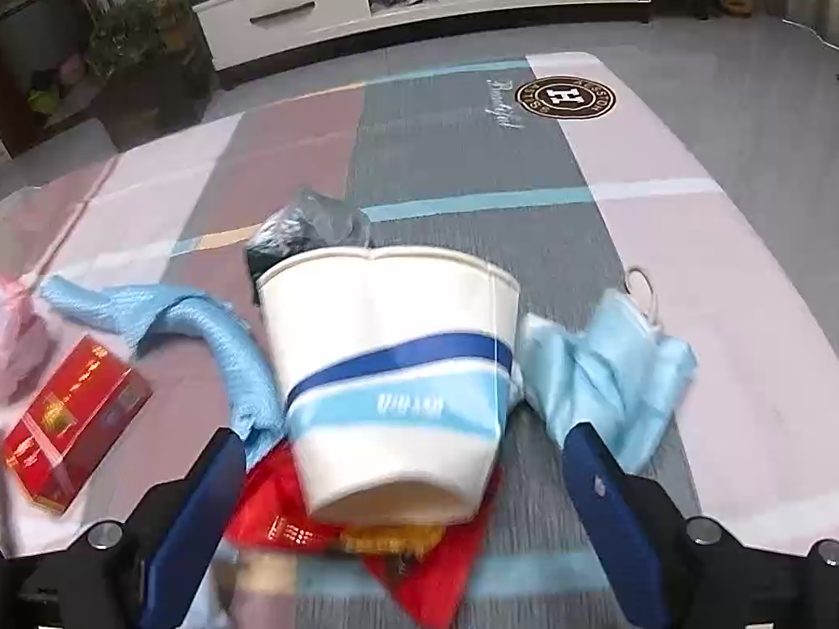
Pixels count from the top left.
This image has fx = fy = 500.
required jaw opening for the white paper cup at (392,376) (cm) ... 7
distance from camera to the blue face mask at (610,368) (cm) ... 15
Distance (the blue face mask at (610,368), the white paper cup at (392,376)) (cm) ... 7
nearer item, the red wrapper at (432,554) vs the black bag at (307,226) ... red wrapper
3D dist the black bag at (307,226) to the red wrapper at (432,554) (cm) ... 16
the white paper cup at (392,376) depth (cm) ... 14
